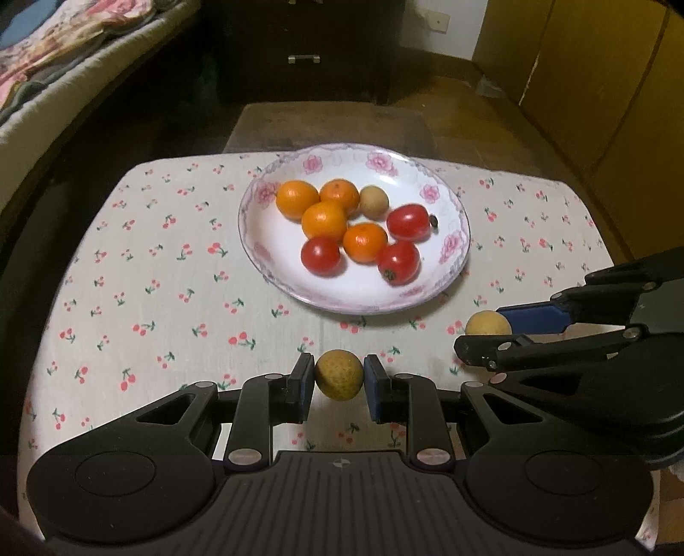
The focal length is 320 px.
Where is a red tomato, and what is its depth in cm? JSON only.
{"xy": [400, 259], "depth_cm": 22.6}
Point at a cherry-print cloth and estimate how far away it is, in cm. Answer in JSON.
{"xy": [162, 303], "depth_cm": 22.4}
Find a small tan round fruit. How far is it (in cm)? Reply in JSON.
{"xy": [338, 371], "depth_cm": 14.6}
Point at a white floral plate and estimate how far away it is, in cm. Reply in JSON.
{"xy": [272, 240], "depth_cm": 24.8}
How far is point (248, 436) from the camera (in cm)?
6.9
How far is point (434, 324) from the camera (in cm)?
23.5
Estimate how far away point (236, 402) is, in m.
0.10
